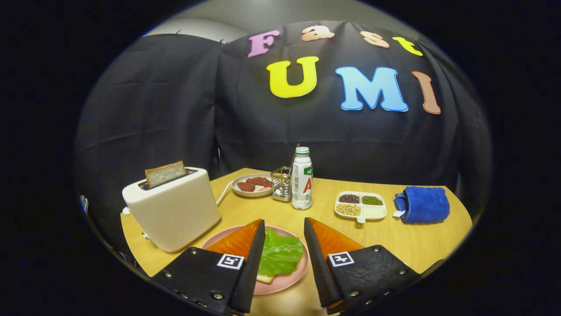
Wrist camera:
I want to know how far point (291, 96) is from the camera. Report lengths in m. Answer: It's 0.71m away.
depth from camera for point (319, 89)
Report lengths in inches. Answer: 25in or so.
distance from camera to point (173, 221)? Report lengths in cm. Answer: Looks like 20cm.
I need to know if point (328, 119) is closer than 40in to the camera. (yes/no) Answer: Yes.
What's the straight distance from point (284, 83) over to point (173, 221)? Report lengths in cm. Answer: Best guess: 86cm.
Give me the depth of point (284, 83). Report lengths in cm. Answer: The camera is 70cm from point (284, 83).
